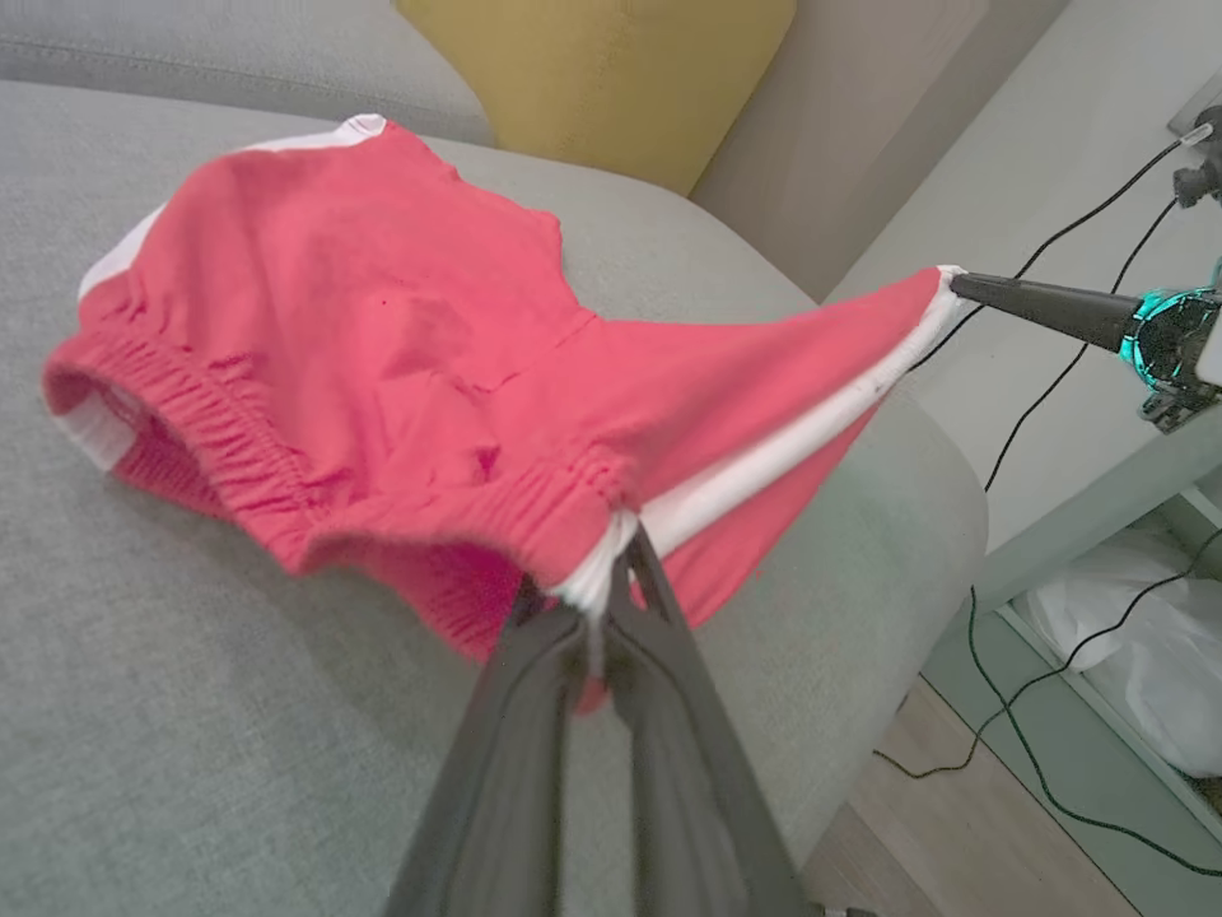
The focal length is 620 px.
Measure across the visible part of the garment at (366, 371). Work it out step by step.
Real span: about 21.2 cm
Endpoints: (79, 296), (816, 489)
Apparent span = sqrt((816 - 79)^2 + (489 - 296)^2) = 762 px
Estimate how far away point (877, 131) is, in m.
0.758
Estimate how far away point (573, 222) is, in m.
0.448
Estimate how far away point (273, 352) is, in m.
0.189
